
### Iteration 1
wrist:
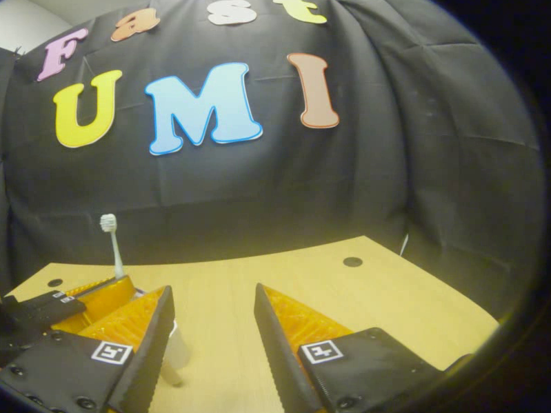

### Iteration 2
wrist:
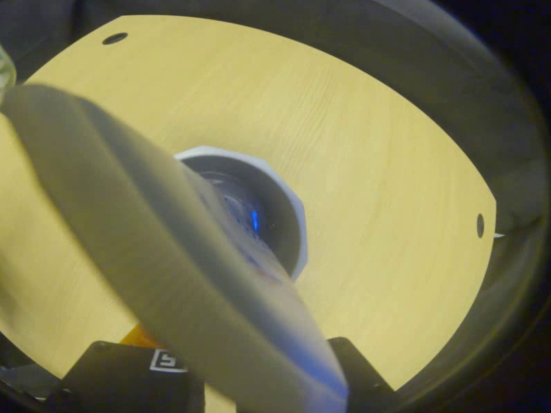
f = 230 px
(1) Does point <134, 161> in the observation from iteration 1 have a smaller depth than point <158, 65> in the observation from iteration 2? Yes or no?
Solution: No.
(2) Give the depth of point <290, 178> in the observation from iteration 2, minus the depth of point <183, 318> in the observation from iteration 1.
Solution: -11.7 cm.
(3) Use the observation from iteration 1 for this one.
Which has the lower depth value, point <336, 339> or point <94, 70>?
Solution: Point <336, 339>.
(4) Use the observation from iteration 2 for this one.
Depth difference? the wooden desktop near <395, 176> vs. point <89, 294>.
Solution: 10.7 cm.
